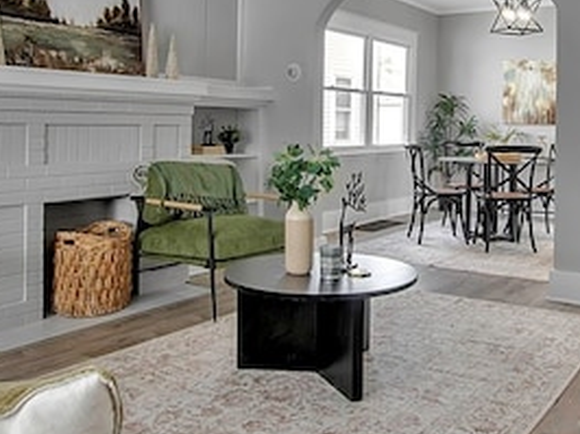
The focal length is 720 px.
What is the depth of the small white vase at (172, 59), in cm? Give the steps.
Opposite edges: (172, 35), (172, 78)
Physical size ~ 31.3 cm
Size in the image = 78 - 35 = 43 px
Depth = focal length * physical size / size in the image = 720 * 31.3 / 43 = 524.1 cm
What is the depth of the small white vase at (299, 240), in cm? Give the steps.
Opposite edges: (298, 204), (298, 276)
Physical size ~ 32.3 cm
Size in the image = 276 - 204 = 72 px
Depth = focal length * physical size / size in the image = 720 * 32.3 / 72 = 323.0 cm
